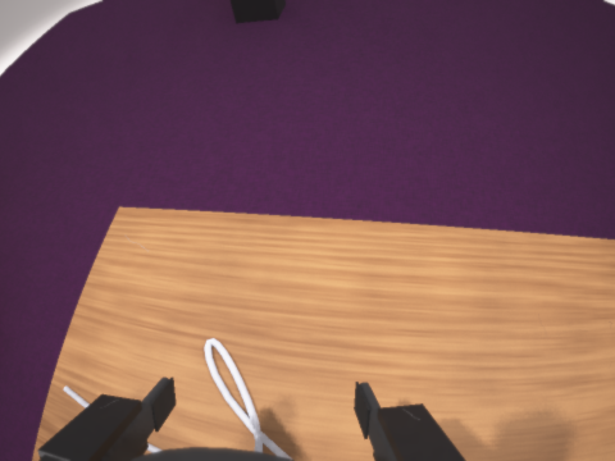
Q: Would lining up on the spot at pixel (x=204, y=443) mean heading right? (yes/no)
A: no
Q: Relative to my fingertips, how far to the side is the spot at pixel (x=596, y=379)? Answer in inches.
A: right: 7.7
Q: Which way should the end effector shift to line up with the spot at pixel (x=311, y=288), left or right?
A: right
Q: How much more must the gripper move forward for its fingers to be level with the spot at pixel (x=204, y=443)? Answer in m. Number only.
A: 0.042
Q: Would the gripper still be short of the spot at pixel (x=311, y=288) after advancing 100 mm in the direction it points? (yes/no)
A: no
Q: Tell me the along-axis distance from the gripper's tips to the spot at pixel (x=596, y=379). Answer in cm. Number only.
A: 2.1
